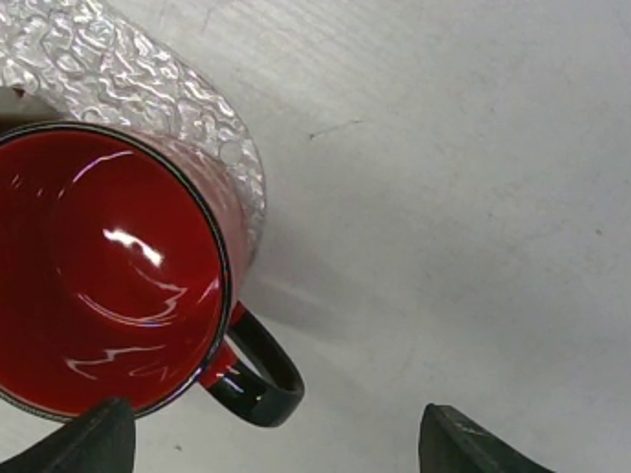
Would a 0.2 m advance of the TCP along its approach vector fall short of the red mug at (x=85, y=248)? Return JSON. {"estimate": false}
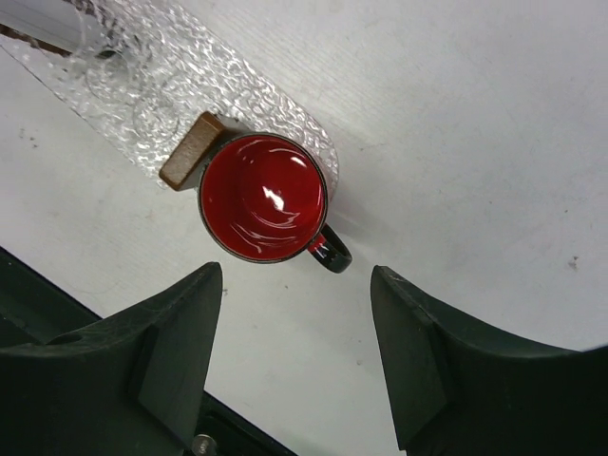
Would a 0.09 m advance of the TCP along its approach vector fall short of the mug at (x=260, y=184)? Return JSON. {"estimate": true}
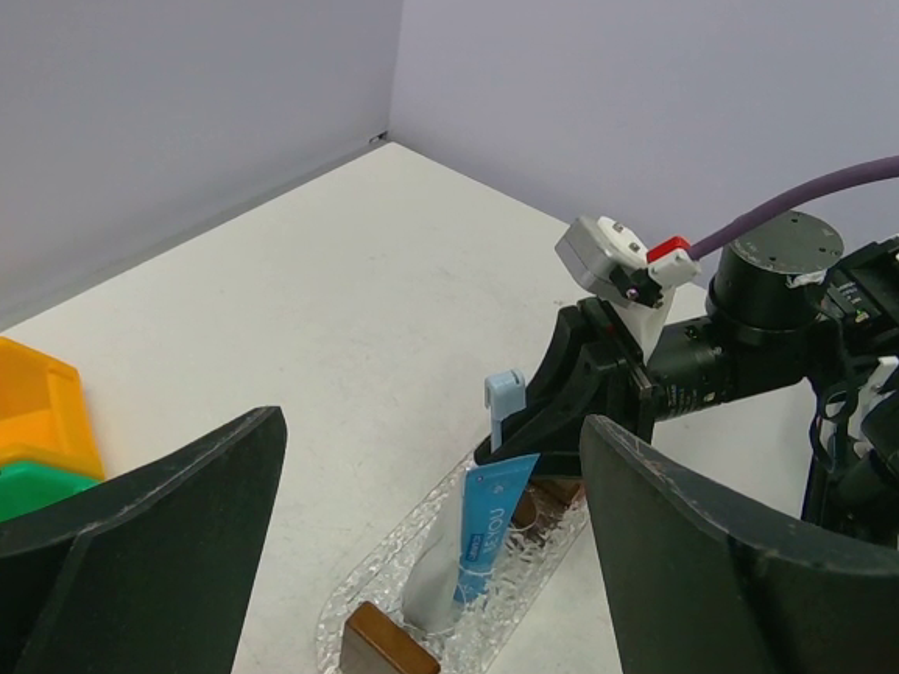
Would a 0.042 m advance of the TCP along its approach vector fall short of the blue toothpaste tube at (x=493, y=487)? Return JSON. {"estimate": true}
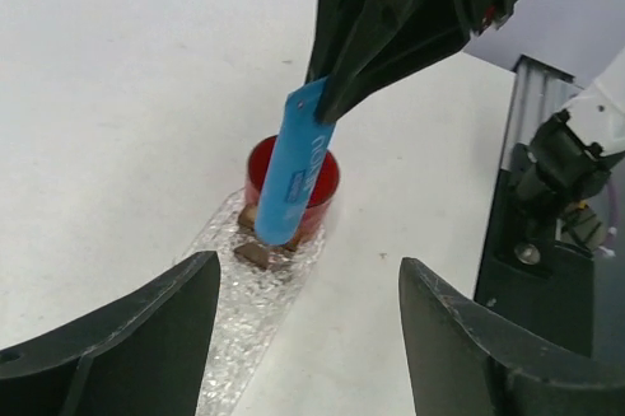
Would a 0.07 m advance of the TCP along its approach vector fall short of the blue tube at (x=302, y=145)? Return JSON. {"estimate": true}
